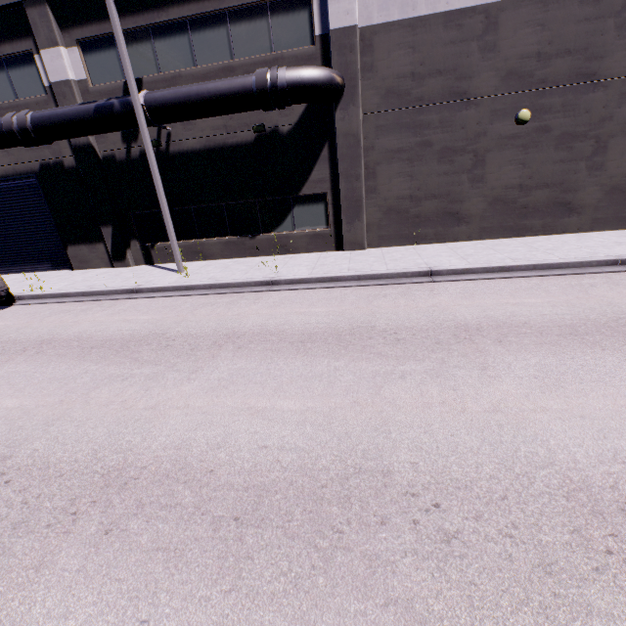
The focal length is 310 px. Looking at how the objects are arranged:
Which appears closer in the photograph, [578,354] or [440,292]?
[578,354]

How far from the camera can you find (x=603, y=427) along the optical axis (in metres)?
3.68

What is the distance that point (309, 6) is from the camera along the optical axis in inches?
418

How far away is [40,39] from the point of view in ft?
38.6

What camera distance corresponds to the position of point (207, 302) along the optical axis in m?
9.57

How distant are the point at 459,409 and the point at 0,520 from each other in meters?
5.45

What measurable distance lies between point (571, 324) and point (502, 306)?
1331 millimetres

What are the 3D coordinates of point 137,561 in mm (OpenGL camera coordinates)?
(-1582, -2243, -2820)

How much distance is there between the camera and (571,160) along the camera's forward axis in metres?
11.2

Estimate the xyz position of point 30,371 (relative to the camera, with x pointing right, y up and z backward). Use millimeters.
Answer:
(-5878, -1212, -6520)

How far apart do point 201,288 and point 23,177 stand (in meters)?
11.4

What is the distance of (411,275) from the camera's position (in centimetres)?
958

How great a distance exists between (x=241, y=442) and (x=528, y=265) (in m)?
9.23

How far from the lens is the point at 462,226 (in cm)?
1251

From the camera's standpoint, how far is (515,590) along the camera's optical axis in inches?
92.9

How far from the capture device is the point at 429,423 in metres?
4.03

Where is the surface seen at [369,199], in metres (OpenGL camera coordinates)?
(2.26, 4.58, -12.58)

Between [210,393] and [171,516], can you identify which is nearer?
[171,516]

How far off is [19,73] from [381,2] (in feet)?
47.1

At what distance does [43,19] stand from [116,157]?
15.9 feet

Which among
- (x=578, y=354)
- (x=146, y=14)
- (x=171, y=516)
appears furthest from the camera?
(x=146, y=14)

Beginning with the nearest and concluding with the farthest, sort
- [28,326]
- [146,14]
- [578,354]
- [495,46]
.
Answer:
[578,354] → [28,326] → [495,46] → [146,14]

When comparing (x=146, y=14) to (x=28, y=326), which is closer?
(x=28, y=326)
